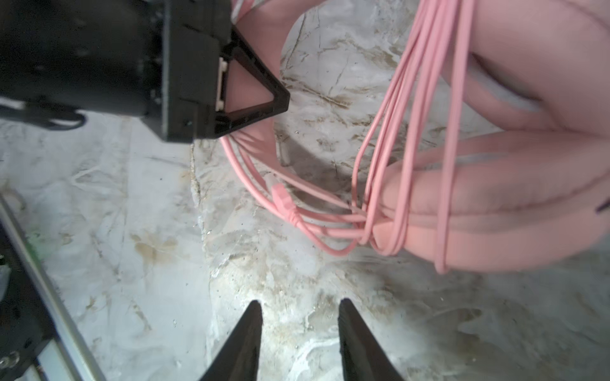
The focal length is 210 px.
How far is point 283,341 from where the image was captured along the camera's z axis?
7.00 inches

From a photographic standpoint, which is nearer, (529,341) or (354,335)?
(354,335)

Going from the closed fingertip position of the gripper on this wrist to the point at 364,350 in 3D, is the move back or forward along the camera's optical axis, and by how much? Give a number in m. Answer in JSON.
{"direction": "back", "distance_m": 0.029}

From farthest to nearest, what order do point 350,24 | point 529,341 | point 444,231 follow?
point 350,24 > point 529,341 > point 444,231

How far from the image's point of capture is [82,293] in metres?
0.222

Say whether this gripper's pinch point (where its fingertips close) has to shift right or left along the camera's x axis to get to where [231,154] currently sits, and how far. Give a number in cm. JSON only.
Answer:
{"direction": "left", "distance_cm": 4.7}

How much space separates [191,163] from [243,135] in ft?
0.333

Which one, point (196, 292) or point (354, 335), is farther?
point (196, 292)

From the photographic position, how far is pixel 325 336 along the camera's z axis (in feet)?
0.567

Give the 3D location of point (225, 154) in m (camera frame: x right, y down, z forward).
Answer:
(-0.078, -0.033, 0.224)

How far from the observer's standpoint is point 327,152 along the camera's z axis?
8.01 inches

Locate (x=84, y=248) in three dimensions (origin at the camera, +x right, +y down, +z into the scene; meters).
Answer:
(-0.234, 0.061, 0.233)

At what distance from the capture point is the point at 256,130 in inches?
6.64

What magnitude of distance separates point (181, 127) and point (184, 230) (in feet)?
0.485

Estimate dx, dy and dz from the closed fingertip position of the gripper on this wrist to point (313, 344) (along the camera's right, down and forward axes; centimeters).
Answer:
(1.2, 6.8, 7.9)

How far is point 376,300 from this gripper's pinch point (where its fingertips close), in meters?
0.105

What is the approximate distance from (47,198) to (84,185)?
5.4 cm

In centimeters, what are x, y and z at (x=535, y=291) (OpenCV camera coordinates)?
(17.0, 6.9, 15.4)

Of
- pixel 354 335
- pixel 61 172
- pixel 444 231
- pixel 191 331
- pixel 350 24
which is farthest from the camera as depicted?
pixel 61 172

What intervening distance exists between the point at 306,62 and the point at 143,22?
0.535 feet

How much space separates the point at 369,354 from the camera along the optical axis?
0.064m

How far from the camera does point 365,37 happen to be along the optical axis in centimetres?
22.1

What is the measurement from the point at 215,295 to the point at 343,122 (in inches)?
7.58

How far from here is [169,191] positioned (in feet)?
0.745

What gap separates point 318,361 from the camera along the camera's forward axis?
17.0cm

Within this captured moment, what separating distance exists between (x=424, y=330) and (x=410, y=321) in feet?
0.036

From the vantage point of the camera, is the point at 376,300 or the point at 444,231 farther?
the point at 376,300
